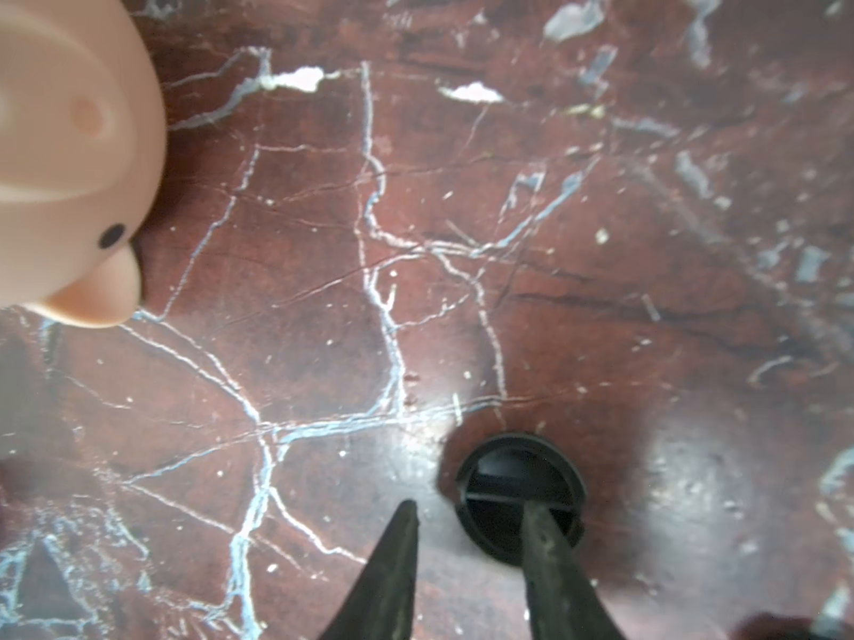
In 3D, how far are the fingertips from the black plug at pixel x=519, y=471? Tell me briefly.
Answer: approx 1.8 centimeters
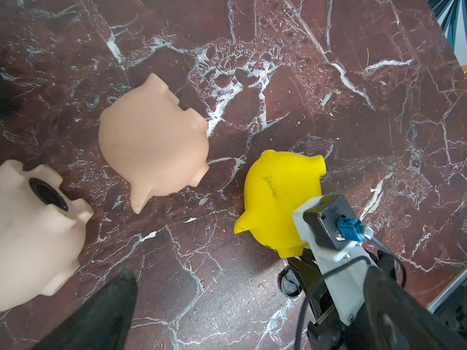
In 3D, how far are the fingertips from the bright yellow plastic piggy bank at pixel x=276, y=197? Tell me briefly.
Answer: approx 16.4 centimeters
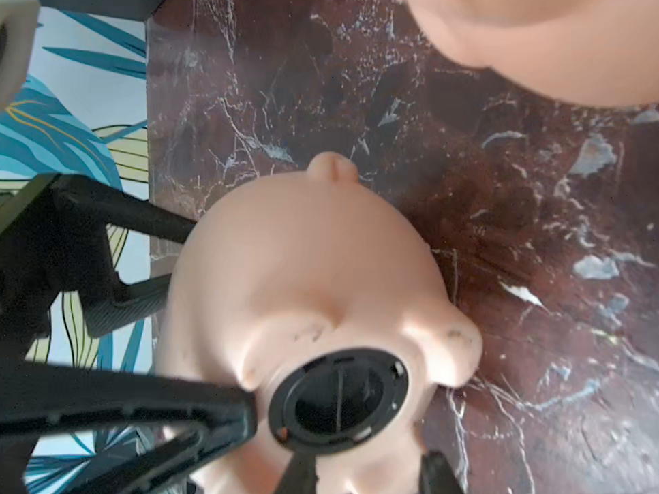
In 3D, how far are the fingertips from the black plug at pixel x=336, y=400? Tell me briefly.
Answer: approx 4.3 centimeters
